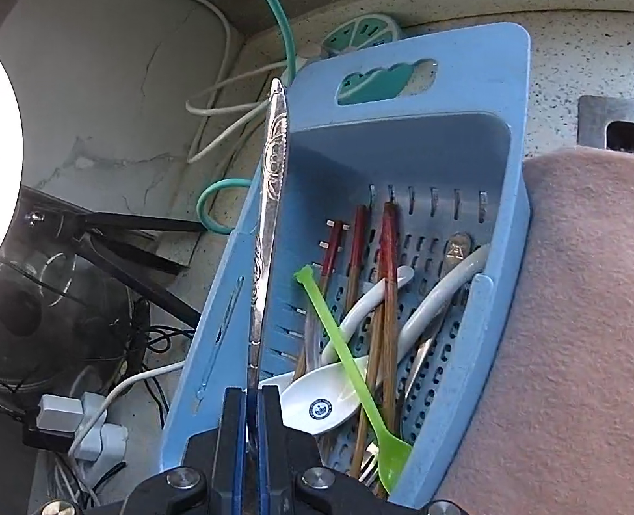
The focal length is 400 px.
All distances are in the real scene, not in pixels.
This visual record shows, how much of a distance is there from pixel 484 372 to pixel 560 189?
10.2 cm

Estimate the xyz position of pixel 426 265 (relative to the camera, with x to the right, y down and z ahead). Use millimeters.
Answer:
(71, 4, 252)

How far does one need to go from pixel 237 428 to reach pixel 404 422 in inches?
5.95

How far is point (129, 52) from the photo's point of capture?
373mm

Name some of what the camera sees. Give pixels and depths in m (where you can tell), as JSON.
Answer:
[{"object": "power strip", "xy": [82, 424]}, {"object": "green plastic spoon", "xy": [346, 356], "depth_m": 0.237}, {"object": "blue slotted basket", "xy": [501, 147]}, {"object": "metal spoon", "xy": [271, 206], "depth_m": 0.110}]

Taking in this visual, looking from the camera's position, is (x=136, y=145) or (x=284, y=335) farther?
(x=136, y=145)

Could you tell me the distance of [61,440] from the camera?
392mm

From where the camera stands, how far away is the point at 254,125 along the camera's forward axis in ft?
1.511

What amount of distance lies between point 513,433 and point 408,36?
35.0 centimetres

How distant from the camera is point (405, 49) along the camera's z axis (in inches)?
8.55

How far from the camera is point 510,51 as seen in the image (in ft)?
0.542

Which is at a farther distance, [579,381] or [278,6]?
[278,6]

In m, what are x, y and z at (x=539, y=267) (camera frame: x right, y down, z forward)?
(0.111, 0.002, 0.178)

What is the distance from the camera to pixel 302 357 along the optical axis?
0.872ft

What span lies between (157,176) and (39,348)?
313 mm

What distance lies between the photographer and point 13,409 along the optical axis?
0.395 meters

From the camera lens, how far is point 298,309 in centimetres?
30.1

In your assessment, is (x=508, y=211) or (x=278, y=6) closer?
(x=508, y=211)
